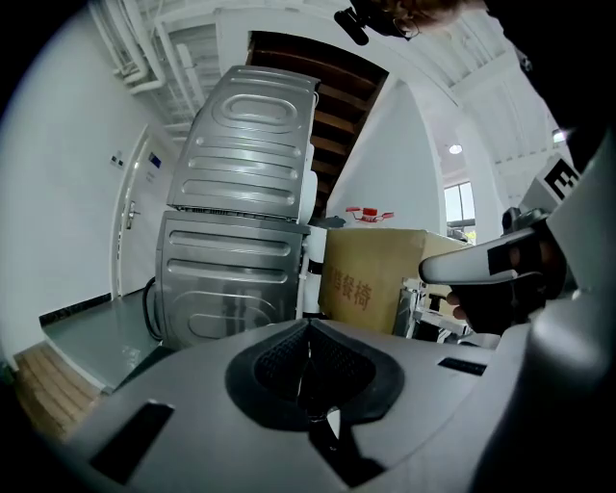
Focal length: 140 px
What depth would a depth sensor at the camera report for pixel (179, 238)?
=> approx. 383 millimeters
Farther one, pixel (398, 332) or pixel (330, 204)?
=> pixel (330, 204)
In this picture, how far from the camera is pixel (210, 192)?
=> approx. 409 millimeters
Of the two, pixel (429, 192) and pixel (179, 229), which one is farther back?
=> pixel (429, 192)
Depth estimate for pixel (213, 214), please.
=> approx. 414 millimeters
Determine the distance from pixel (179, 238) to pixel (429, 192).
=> approx. 1281 millimeters
